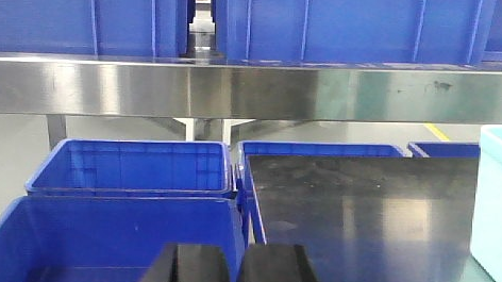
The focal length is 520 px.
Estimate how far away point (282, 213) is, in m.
0.475
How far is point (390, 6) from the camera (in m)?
0.607
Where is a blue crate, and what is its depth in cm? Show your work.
Pixel: (82, 166)
Opposite edges: (40, 167), (231, 170)
Apparent size = sqrt((231 - 40)^2 + (170 - 167)^2) = 191 px
Actual size: about 44.4 cm
Distance from the camera = focal length * actual size / apparent size = 520 * 44.4 / 191 = 120.9 cm
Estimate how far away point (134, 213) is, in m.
1.053
